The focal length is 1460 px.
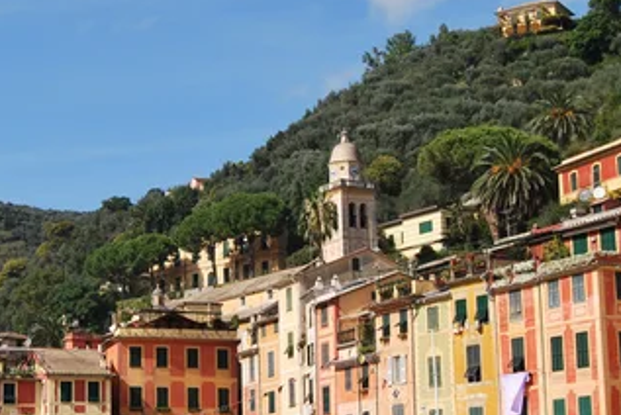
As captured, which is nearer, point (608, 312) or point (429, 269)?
point (608, 312)

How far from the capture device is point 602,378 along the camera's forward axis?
60.8m

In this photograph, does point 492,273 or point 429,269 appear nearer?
point 492,273

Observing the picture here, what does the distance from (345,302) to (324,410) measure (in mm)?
6077

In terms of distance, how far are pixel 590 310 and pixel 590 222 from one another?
13.8ft

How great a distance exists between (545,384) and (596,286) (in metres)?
5.06

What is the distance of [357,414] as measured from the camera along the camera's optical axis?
3001 inches

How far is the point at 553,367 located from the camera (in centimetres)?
6323

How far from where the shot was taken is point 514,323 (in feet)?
215

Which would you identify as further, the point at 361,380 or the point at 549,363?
the point at 361,380

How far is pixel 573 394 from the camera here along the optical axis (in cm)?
6212

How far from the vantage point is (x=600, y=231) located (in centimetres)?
6325

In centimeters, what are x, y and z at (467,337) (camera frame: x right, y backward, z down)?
(727, -6817, 606)

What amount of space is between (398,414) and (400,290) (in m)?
6.84

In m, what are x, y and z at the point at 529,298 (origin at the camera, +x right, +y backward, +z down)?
(9.64, -64.80, 4.02)

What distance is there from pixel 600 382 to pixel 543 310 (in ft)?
15.2

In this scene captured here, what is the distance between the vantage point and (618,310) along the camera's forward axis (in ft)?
203

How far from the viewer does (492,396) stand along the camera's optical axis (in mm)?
66409

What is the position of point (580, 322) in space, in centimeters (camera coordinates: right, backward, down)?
(1135, -6203, 483)

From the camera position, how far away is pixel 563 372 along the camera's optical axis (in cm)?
6272

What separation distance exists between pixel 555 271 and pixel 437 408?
34.6 ft
